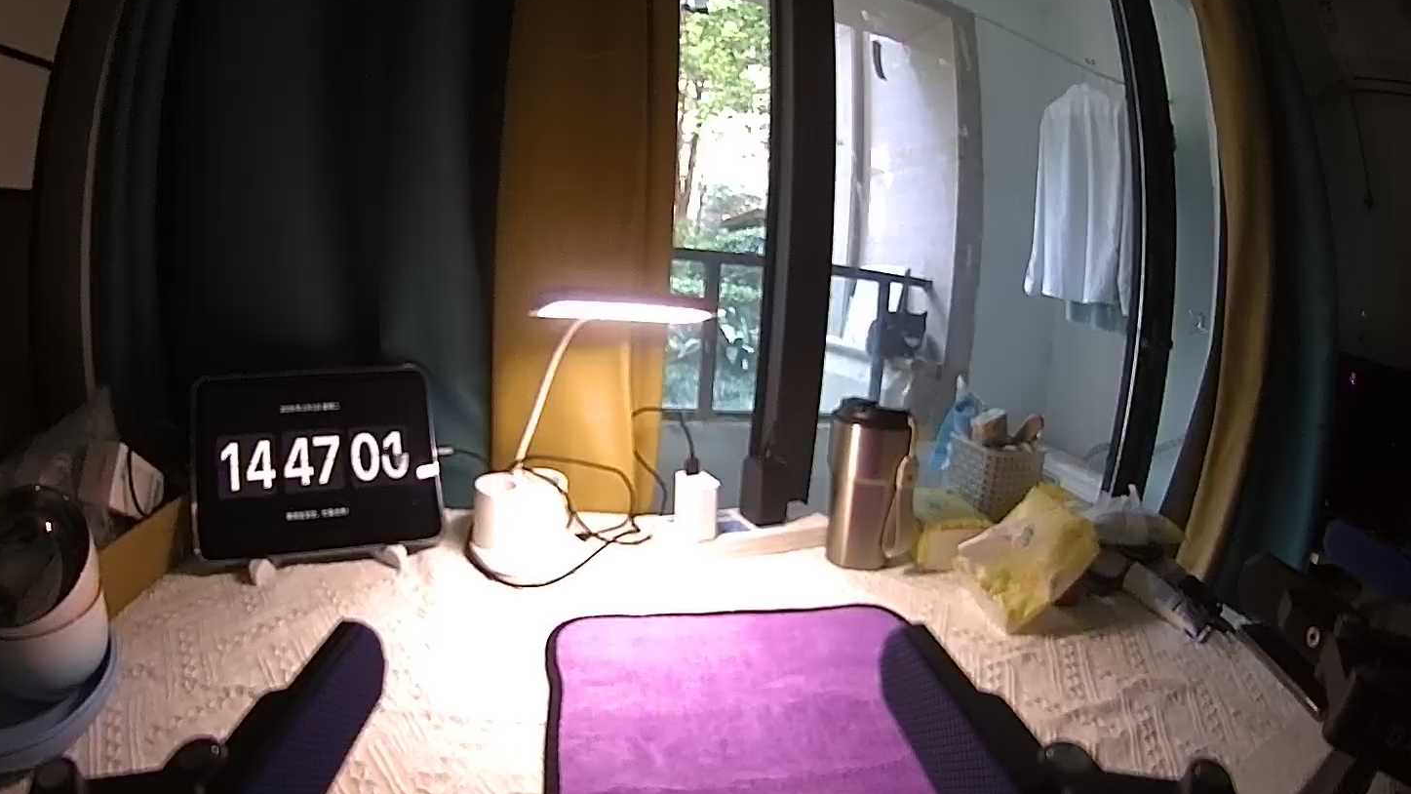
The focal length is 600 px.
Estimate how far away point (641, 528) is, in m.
0.65
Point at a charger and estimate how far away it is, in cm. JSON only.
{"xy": [695, 499], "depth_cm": 56.7}
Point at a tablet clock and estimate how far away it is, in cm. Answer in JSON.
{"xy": [317, 462], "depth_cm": 52.0}
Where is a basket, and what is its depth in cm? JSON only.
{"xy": [998, 470], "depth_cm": 59.4}
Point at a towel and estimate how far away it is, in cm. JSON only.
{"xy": [729, 729], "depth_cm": 34.6}
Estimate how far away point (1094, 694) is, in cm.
33.7
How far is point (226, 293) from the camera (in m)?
0.51
